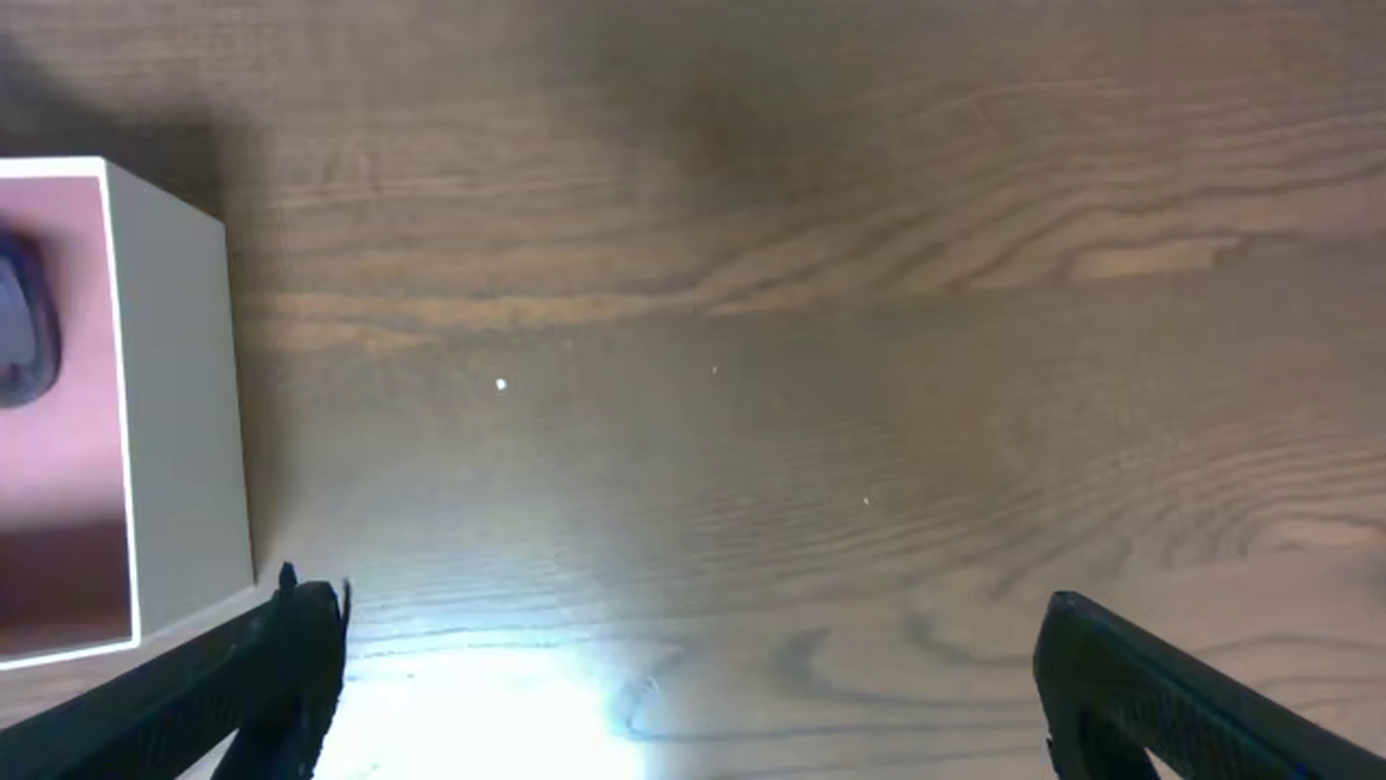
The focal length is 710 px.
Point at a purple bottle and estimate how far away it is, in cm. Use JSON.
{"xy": [40, 358], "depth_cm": 33.4}
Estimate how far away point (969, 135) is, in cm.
41.8
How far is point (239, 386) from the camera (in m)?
0.358
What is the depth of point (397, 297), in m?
0.371
